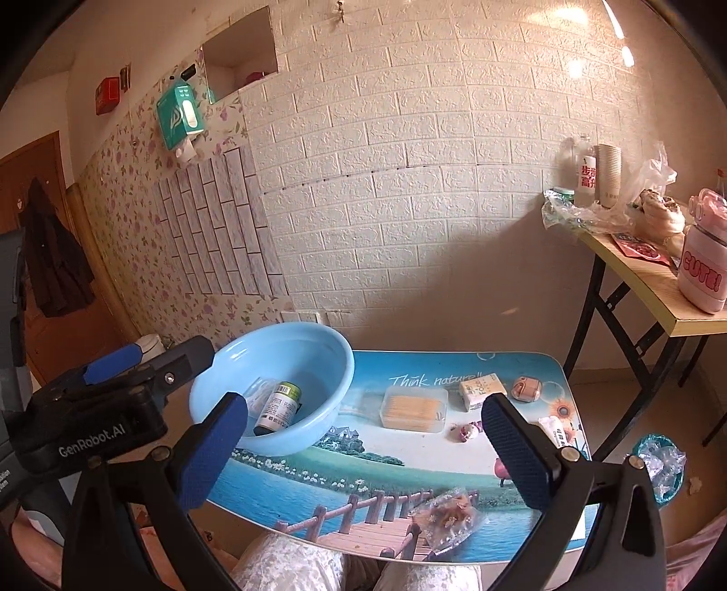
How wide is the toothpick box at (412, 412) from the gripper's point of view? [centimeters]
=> 9.9 centimeters
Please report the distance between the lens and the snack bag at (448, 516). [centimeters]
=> 23.6 centimeters
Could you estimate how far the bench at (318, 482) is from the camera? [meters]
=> 0.308 meters
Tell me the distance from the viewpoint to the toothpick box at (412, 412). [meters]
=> 0.378 meters
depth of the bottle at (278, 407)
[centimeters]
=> 37.3 centimeters
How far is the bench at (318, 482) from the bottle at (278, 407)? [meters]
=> 0.123 meters
